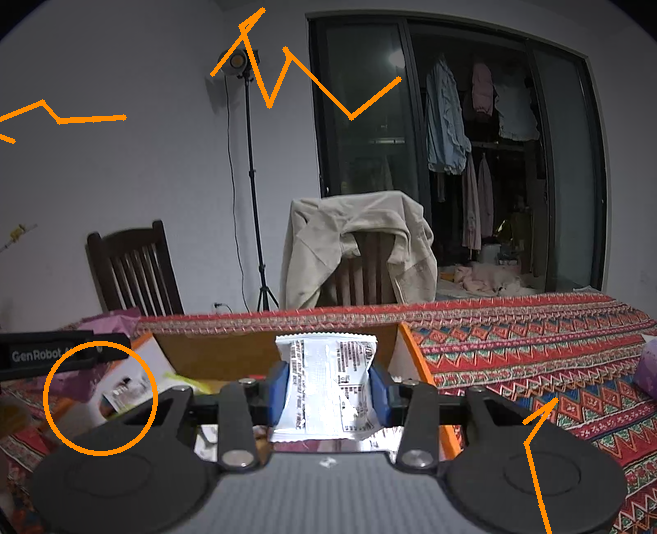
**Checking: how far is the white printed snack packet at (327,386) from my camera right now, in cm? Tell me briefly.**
Depth: 12.5 centimetres.

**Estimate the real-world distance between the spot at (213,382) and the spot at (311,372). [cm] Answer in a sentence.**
I get 29.2 centimetres.

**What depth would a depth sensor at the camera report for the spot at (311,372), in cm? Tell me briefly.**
Looks like 12.9 centimetres.

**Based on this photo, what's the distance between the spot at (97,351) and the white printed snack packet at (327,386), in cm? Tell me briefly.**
Roughly 12.1 centimetres in a straight line.

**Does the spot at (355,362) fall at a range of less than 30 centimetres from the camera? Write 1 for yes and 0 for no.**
1

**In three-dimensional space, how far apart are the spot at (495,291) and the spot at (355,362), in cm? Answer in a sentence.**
I get 307.8 centimetres.

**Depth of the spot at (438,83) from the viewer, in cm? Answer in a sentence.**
I'd say 195.7 centimetres.

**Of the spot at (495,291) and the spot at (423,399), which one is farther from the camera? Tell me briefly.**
The spot at (495,291), I'd say.

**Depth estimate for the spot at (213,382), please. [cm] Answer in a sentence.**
The depth is 36.9 centimetres.

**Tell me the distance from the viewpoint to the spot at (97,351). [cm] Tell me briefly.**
12.5 centimetres from the camera.

